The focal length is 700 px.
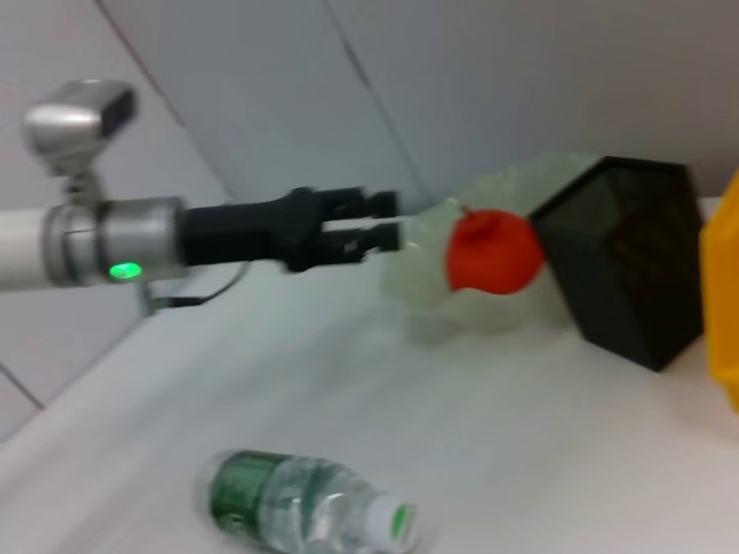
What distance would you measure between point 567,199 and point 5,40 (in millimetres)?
759

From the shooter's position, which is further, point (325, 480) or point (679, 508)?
point (325, 480)

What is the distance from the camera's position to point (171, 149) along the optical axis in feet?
3.39

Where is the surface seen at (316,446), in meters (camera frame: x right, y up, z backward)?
(-0.048, -0.134, -0.559)

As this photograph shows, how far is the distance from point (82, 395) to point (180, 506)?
372 mm

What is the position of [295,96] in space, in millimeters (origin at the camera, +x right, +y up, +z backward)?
(-99, 219, -841)

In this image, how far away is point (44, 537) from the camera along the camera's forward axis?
0.66m

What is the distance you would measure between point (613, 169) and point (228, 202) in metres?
0.76

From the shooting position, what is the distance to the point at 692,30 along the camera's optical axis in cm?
51.0

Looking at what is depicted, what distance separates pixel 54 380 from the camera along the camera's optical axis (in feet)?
3.07

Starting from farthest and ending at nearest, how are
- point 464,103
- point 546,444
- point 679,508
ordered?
point 464,103, point 546,444, point 679,508

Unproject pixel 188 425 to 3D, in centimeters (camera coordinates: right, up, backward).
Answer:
(-18.6, -14.5, -69.3)

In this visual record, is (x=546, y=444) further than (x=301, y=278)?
No

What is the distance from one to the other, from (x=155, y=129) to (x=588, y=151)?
2.111 feet

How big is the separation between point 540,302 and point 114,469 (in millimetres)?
448

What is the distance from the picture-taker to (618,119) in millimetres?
598

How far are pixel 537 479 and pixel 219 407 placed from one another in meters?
0.37

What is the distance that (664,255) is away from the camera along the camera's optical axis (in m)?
0.41

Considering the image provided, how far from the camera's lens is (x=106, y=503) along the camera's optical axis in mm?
650

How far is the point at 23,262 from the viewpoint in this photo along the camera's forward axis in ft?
1.56

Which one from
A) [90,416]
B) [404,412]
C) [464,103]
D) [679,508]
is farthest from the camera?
[90,416]

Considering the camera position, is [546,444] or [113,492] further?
[113,492]

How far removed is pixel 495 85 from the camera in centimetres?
65.2
